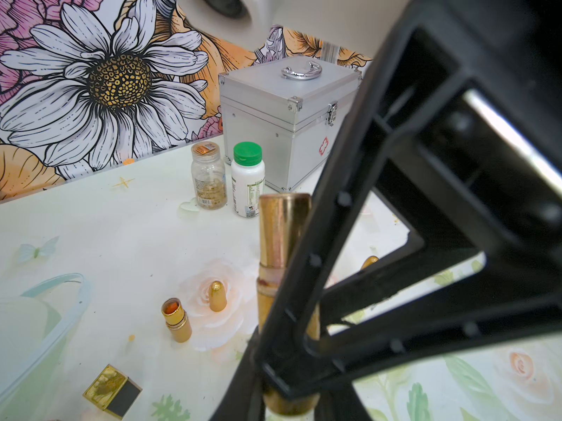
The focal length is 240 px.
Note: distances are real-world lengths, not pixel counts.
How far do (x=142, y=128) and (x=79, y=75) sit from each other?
0.404 feet

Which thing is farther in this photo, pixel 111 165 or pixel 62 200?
pixel 111 165

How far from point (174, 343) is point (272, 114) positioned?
0.308 metres

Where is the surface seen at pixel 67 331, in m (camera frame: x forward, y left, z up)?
(0.267, 0.226, -0.120)

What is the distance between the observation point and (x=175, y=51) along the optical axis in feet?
1.503

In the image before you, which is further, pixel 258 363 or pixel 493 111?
pixel 258 363

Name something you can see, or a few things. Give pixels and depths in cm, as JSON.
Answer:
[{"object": "open gold lipstick", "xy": [176, 320], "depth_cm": 23.6}]

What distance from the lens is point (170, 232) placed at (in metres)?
0.367

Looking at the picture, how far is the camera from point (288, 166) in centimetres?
39.7

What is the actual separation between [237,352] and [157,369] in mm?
78

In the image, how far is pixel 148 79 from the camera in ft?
1.494

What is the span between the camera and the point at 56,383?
23.6 cm

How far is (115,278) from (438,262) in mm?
355

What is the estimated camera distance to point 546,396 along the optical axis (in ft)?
0.811

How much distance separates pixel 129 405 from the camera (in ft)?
0.735

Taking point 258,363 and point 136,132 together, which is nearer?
point 258,363

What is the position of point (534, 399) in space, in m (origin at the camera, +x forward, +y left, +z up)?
(0.245, -0.270, -0.188)

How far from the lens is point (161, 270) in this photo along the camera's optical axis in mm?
323
